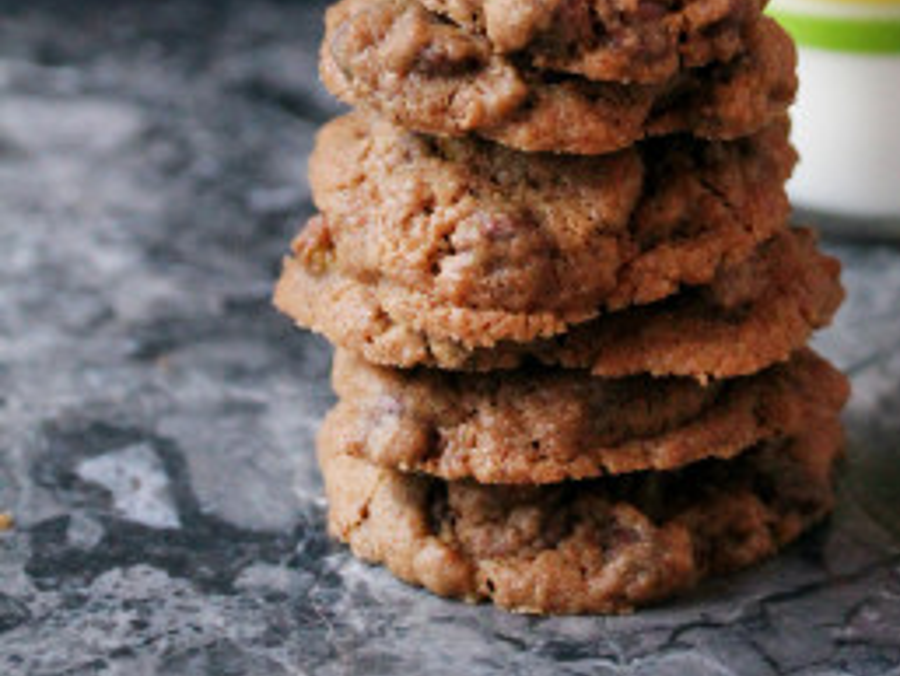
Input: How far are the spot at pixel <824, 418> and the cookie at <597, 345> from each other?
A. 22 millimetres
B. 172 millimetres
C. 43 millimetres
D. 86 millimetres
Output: C
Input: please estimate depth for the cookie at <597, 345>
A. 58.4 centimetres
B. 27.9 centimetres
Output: A
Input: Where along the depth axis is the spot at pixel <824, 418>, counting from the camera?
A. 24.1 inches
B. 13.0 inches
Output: A
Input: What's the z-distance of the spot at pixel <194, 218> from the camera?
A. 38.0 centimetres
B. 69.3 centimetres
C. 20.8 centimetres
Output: B
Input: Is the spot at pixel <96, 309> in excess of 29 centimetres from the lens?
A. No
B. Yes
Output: B
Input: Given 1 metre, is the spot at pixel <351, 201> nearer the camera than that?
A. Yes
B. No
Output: A
